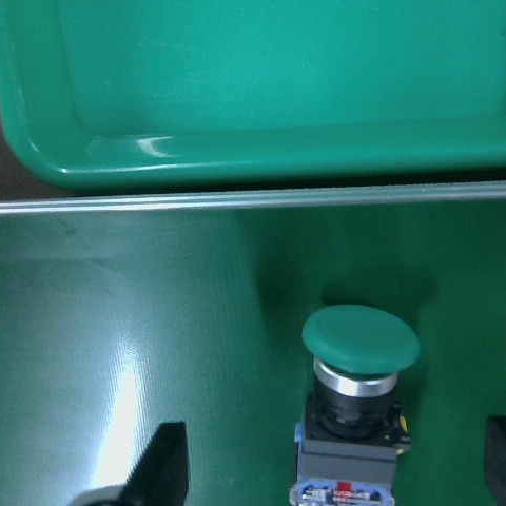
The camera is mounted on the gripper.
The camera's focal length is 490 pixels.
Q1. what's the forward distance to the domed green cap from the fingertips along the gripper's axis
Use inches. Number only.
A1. 0.2

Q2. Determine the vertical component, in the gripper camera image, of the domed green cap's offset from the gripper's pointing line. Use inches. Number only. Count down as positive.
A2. -1.1

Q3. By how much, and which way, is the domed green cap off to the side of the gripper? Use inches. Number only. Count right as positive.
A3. 0.4

